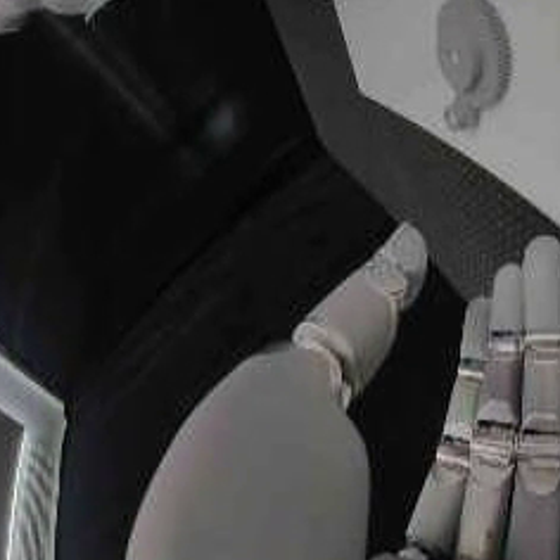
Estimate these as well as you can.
Query: I want to know how far the gear @ 468,41 is from the camera.
Result: 13cm
Query: The point at 492,157 closer than the point at 535,93? (Y/N)
Result: N
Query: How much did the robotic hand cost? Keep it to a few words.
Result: Can't tell from the photo.
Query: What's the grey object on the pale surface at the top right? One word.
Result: Gear
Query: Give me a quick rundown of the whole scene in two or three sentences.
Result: A light grey robotic hand with jointed fingers fills the lower middle and right, its thumb pointing up and to the right. Behind it is a mostly black area, with a dark grey textured band bordering a pale surface at the top right that has a small round toothed part on it. Part of a light-coloured frame shows at the lower left edge.
Query: Length of the straight line joining the point at 492,157 and the gear @ 468,41?
Result: 7cm
